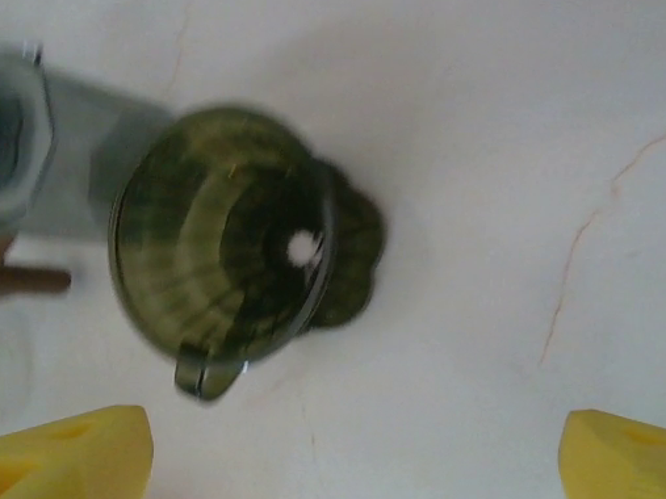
Prompt: How far does point (x=523, y=191) lie from the point of view of this shot?
Response: 23.6 centimetres.

Prompt: Measure how far point (x=523, y=191) and point (x=342, y=28) are from each other.
Response: It's about 13.1 centimetres.

Prompt: Please tell me the depth of point (x=658, y=42) as seen from the camera.
Response: The depth is 21.7 centimetres.

Prompt: How much distance separates the camera from point (x=289, y=458)?
Response: 27.5 centimetres, roughly.

Prompt: closest to cam between point (x=289, y=142) and point (x=540, y=229)?
Response: The nearer one is point (x=289, y=142).

